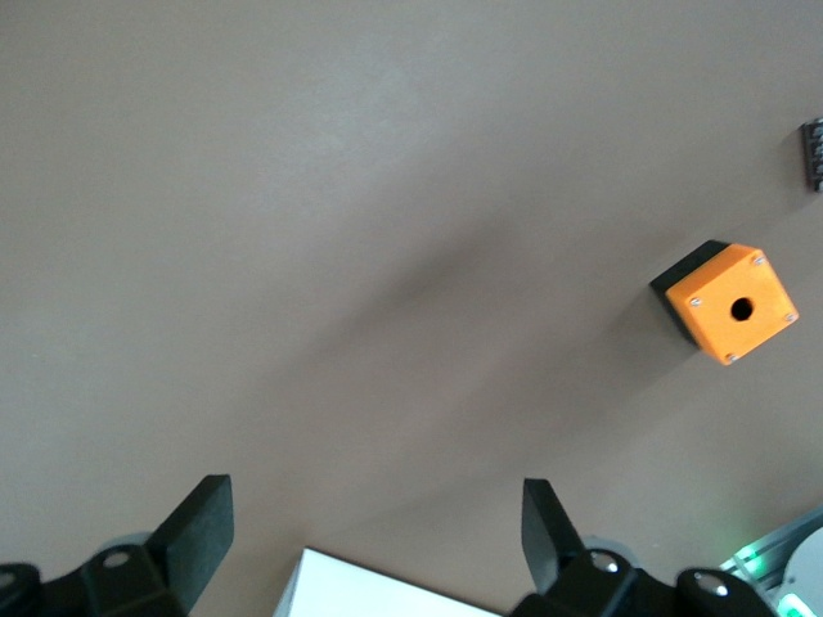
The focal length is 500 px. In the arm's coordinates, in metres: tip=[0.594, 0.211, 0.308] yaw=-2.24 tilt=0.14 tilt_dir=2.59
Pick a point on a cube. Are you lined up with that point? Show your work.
Cube: pixel (733, 310)
Where the gripper would land: (393, 289)
Error right in the picture: about 0.299 m
Error up in the picture: about -0.014 m
Picture right, in the arm's axes = (cos(yaw), sin(yaw)) = (cos(-2.24), sin(-2.24)) = (-0.620, -0.784)
Picture up, in the arm's axes = (-sin(yaw), cos(yaw)) = (0.784, -0.620)
Move = error right * picture right + error up * picture up = 0.299 * (-0.620, -0.784) + (-0.014) * (0.784, -0.620) = (-0.196, -0.226) m
Goal = tip + move = (0.594, 0.211) + (-0.196, -0.226) = (0.398, -0.015) m
Distance to move = sqrt((-0.196)^2 + (-0.226)^2) = 0.299 m
Lined up (within 0.02 m)? 0.299 >= 0.02, so no
